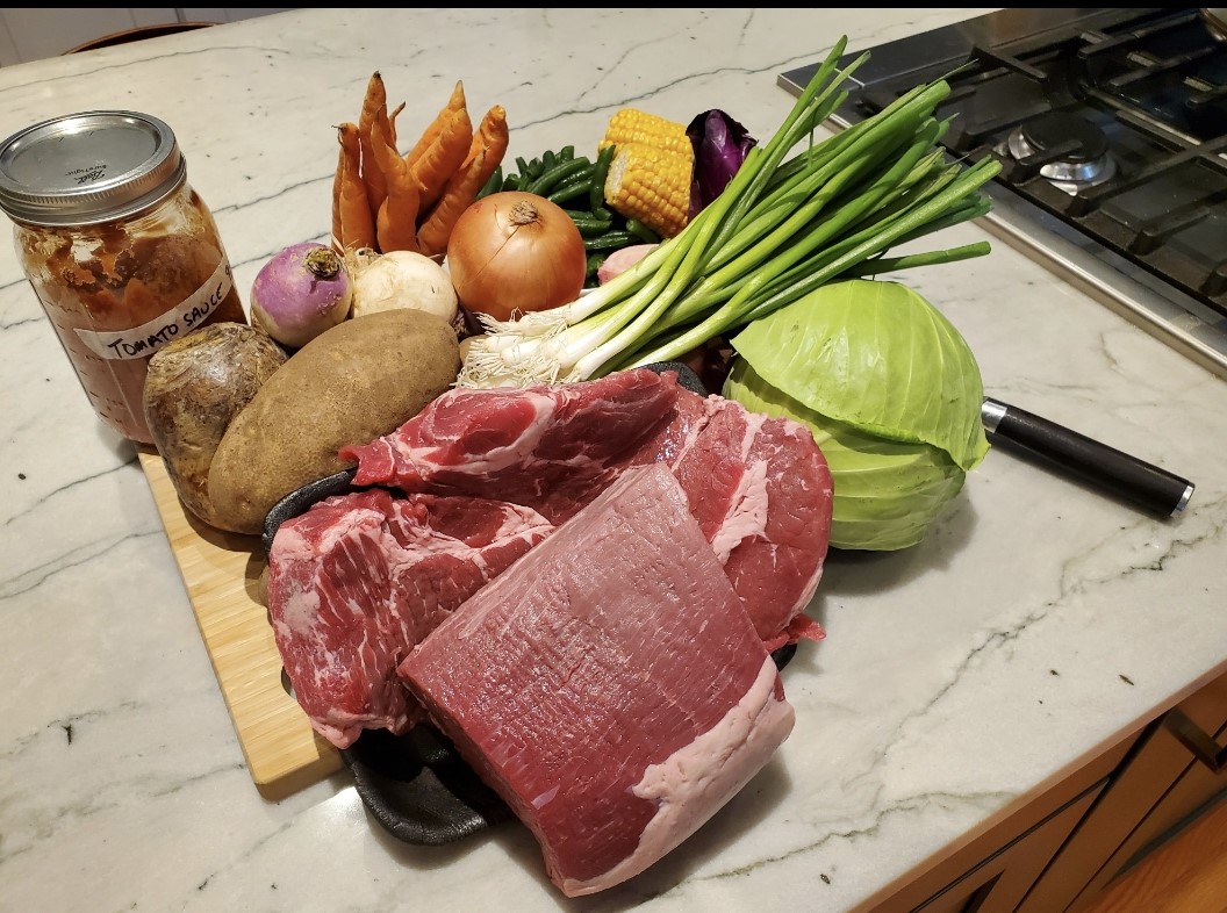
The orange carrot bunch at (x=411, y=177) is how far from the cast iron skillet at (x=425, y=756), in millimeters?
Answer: 319
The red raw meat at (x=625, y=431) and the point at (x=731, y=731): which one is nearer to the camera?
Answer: point at (x=731, y=731)
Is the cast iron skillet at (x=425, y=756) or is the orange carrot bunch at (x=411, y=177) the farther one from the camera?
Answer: orange carrot bunch
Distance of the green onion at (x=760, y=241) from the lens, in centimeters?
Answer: 57.4
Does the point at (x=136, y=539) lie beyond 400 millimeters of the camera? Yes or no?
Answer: Yes.
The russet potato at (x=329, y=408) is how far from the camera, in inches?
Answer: 19.7
